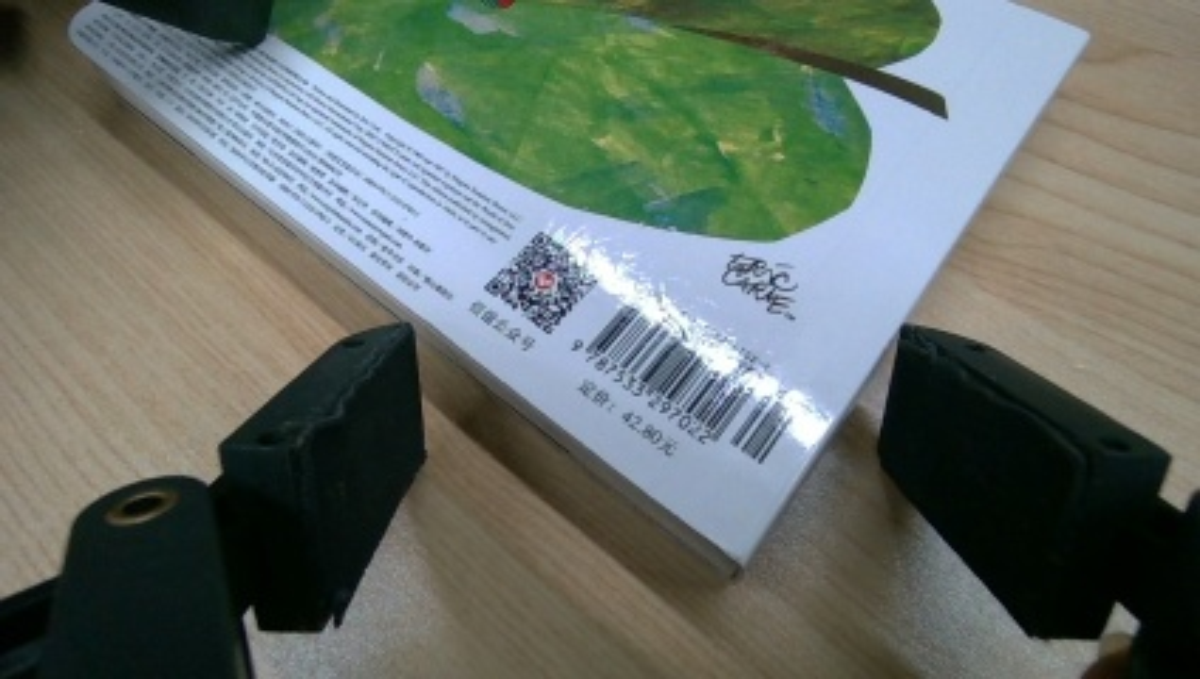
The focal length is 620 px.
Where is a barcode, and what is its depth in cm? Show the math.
Position in the image: (706, 389)
Endpoints: (615, 317), (780, 437)
Size in pixels = sqrt((780 - 615)**2 + (437 - 317)**2) = 204 px
Real size ~ 3.2 cm
Distance = focal length * real size / size in pixels = 620 * 3.2 / 204 = 9.7 cm
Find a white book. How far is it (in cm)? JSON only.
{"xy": [652, 193], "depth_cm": 11.1}
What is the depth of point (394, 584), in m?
0.096
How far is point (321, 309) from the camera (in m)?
0.118
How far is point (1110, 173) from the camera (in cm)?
12.6
